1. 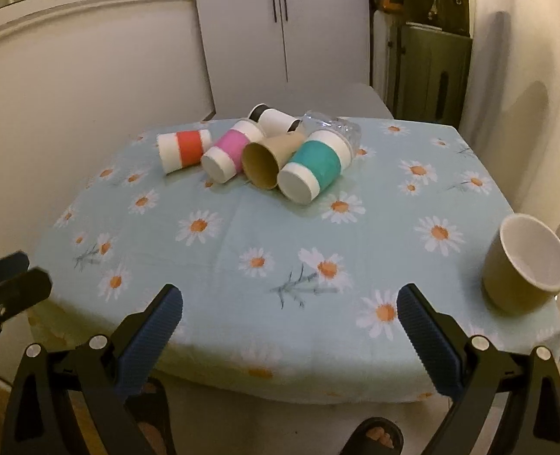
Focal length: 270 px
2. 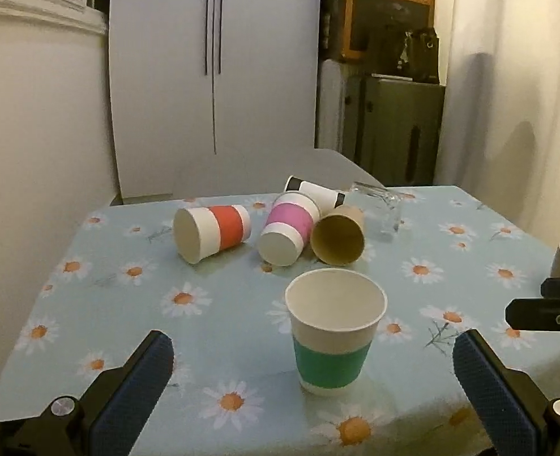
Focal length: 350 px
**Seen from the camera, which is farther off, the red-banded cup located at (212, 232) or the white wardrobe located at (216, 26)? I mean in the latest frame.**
The white wardrobe

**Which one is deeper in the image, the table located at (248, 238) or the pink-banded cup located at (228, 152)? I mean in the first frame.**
The pink-banded cup

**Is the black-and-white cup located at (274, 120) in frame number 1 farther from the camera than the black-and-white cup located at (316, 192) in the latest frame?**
No

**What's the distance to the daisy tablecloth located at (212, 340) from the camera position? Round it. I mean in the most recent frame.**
33 cm

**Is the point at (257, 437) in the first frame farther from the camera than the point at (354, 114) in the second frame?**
No

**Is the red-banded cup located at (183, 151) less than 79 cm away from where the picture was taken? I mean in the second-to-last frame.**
Yes

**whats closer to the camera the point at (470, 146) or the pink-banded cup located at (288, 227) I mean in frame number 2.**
The pink-banded cup located at (288, 227)

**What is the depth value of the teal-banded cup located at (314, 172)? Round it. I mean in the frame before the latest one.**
31 cm

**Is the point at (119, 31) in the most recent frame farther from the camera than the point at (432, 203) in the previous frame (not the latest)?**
Yes

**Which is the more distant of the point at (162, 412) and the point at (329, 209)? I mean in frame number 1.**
The point at (162, 412)

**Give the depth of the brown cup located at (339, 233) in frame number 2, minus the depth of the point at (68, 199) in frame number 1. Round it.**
-21 cm

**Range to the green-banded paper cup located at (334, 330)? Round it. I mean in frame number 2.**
22 cm

